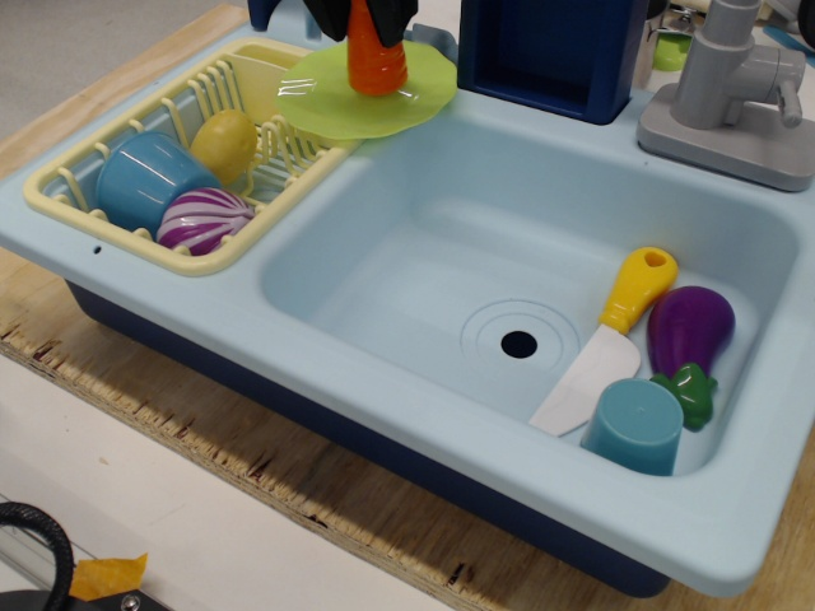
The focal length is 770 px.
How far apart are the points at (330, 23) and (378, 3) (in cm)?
3.8
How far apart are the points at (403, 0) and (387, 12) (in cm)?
2.3
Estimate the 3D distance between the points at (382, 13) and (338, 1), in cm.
3.8
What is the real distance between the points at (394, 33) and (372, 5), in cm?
1.8
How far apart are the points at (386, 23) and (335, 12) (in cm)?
3.5
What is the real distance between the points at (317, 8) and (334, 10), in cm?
1.3
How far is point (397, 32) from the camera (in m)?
0.372
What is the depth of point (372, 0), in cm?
35.7
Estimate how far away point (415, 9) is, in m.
0.384
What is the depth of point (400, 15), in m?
0.364
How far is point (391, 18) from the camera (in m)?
0.363
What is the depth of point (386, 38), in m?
0.378
